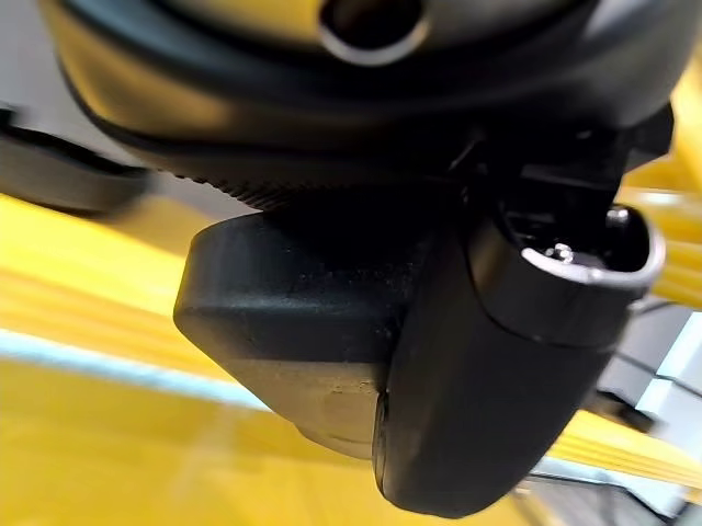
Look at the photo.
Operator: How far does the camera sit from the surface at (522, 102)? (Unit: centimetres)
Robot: 5cm.
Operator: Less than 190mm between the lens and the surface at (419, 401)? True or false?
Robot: True.
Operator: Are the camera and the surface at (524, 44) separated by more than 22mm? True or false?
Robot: True.
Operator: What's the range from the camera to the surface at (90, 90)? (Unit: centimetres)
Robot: 5cm.
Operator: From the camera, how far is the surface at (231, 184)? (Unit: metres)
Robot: 0.06m.
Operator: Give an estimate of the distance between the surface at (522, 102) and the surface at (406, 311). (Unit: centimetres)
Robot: 4cm.
